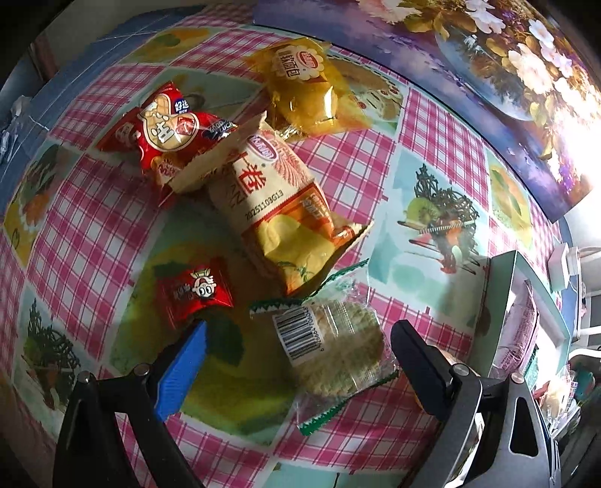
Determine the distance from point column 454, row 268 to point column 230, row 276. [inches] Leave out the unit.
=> 6.4
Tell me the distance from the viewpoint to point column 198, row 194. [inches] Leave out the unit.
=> 5.1
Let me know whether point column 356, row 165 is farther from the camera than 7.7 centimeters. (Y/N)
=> Y
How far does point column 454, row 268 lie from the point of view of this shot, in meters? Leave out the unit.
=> 0.151
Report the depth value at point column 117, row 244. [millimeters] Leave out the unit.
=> 114
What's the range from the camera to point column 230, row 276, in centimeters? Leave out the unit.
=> 12.2
